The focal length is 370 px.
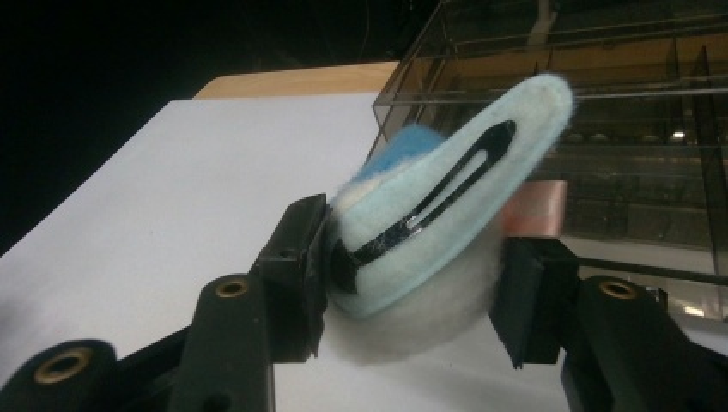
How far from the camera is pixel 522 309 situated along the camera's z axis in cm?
7.5

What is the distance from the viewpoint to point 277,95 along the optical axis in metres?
0.55

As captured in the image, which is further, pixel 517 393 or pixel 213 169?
pixel 213 169

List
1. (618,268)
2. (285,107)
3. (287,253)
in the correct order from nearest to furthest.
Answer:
(287,253) → (618,268) → (285,107)

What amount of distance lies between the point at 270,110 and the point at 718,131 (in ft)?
1.42

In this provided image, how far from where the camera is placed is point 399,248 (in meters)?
0.08

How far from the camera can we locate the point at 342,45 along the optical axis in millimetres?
1510

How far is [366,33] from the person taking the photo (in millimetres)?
1468

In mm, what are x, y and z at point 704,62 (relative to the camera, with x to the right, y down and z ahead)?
(218, -91, 237)

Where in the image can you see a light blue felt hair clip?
(447, 198)

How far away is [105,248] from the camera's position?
0.40m

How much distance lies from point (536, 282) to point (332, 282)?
1.78 inches

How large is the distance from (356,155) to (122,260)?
0.26 metres

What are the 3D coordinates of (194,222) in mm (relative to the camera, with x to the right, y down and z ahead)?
(-171, 17, 377)

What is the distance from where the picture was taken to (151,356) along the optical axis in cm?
6.3

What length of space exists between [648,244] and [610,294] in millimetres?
191

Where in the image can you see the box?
[601, 84]

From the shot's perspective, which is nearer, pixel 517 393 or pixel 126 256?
pixel 517 393

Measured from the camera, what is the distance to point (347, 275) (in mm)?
88
